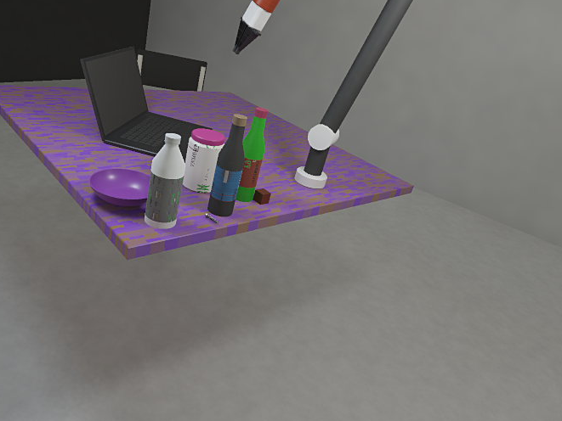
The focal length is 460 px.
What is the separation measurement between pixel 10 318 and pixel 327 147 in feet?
4.549

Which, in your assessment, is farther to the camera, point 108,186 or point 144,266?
point 144,266

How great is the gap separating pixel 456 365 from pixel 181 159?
1.829 meters

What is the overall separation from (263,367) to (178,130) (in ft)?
3.289

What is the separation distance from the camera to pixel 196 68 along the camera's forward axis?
2.777 m

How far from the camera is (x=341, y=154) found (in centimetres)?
171.1

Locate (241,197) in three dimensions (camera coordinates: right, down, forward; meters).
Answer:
(-0.100, -0.033, 1.134)

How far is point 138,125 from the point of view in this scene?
1.411 meters

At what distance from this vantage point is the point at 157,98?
1.784 meters

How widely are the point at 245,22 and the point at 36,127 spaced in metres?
0.657

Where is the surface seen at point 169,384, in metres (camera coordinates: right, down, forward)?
(-0.406, 0.634, 1.639)

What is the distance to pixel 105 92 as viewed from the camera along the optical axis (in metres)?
1.265

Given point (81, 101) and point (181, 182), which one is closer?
point (181, 182)

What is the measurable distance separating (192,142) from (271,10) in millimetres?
459

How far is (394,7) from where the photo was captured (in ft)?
3.651

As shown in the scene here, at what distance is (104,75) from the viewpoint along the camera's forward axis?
1.261 metres

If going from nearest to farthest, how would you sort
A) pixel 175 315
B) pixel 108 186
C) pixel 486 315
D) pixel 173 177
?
pixel 173 177 → pixel 108 186 → pixel 175 315 → pixel 486 315

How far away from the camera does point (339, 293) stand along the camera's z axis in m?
2.454

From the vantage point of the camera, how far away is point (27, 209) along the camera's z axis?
2.387 metres

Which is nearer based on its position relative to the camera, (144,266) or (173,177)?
(173,177)

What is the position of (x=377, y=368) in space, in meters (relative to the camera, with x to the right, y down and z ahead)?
(0.415, 0.687, 2.011)

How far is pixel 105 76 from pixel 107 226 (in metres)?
0.580

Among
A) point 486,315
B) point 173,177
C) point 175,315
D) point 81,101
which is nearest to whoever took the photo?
point 173,177
